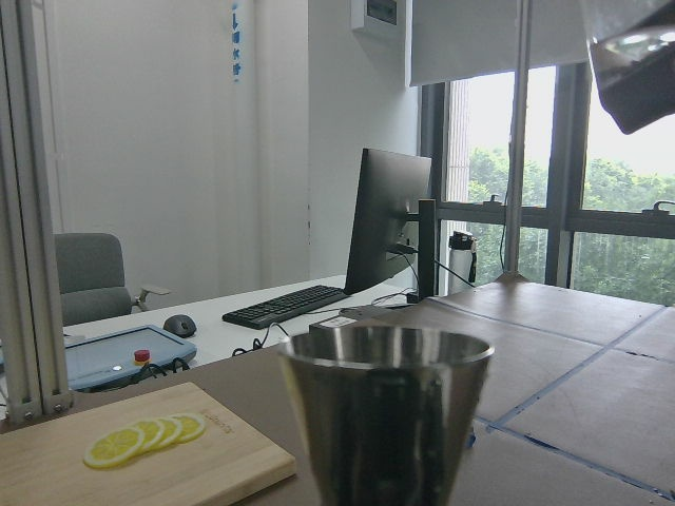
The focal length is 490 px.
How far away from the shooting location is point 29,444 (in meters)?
0.51

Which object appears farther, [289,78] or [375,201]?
[289,78]

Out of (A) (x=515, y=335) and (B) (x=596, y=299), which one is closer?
(A) (x=515, y=335)

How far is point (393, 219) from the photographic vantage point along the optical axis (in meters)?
1.21

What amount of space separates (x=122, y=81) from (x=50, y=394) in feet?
7.42

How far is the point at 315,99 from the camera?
2.47 meters

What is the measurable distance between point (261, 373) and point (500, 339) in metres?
0.45

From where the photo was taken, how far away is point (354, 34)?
8.560ft

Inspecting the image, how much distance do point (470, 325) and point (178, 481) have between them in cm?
68.0

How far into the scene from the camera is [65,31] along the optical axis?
7.372 feet

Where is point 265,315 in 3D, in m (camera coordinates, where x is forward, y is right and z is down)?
(1.321, -0.196, 0.162)

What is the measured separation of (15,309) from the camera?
0.56m

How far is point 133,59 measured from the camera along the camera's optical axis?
248.4 centimetres

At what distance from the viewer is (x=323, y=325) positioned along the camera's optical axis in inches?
42.64

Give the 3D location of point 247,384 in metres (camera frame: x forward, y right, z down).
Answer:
(0.699, -0.129, 0.183)

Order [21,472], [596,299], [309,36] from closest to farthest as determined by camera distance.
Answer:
[21,472] < [596,299] < [309,36]

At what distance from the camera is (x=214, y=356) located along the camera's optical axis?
107.2 cm

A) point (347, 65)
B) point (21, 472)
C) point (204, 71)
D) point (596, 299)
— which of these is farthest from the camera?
point (204, 71)

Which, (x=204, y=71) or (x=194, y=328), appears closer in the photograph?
(x=194, y=328)

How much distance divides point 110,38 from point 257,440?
2479 millimetres

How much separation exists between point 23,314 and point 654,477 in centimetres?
70.6

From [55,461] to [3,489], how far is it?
0.166 feet

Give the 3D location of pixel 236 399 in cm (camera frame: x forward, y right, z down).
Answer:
(65.4, -13.5, 19.1)
